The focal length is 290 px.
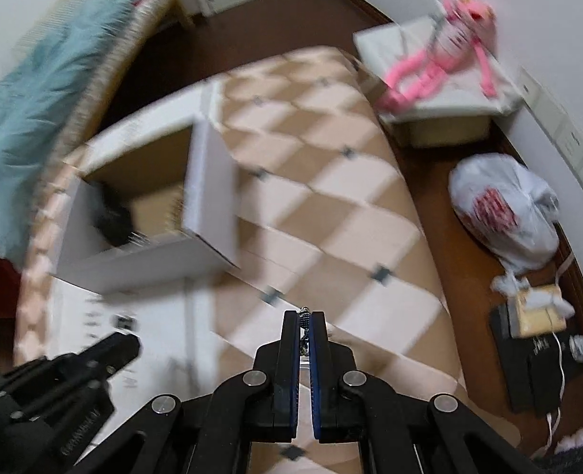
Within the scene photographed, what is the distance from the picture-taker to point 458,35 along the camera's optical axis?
512 millimetres

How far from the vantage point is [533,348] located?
0.443m

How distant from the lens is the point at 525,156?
560mm

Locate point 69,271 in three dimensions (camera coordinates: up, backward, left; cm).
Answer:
(-2.9, -20.8, 20.0)

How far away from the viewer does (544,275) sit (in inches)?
20.04

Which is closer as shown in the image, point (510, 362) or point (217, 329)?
point (217, 329)

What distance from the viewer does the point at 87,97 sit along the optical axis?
24.80 inches

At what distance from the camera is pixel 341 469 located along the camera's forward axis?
0.503ft

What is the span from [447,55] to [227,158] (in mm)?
676

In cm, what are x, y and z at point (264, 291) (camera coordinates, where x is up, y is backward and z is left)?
(-4.3, -22.6, 2.2)

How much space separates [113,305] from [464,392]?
32.8 centimetres

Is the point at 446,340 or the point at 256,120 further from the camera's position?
the point at 256,120

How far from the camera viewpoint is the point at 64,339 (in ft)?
0.860

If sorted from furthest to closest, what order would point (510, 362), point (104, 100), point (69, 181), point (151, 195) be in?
point (104, 100), point (510, 362), point (69, 181), point (151, 195)

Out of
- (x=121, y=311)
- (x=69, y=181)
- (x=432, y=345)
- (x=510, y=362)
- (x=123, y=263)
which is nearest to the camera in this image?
(x=432, y=345)

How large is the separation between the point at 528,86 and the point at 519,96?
0.130 feet

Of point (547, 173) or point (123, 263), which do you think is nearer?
point (123, 263)

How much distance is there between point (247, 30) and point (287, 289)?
1770 millimetres

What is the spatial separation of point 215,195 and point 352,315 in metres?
0.140

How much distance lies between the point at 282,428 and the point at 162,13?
1958mm

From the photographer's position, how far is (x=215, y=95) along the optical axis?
1.206 ft

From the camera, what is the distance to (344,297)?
208 mm

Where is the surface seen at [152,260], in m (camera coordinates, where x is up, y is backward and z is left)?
(-0.018, -0.211, 0.109)
